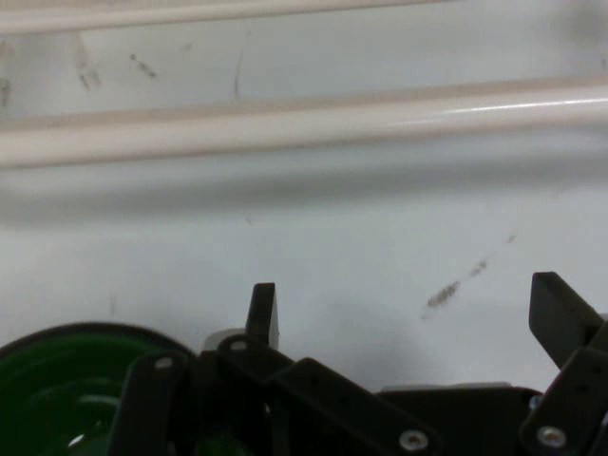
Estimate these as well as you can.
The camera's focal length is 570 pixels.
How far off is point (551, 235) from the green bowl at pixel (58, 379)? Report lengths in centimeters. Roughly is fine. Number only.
25
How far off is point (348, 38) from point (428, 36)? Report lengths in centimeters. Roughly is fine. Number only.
5
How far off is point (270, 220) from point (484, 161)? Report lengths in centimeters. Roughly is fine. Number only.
13
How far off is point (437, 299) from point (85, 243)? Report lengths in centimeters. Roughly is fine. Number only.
19
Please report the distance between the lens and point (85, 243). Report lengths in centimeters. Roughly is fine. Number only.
32
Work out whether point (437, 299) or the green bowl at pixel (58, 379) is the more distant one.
point (437, 299)
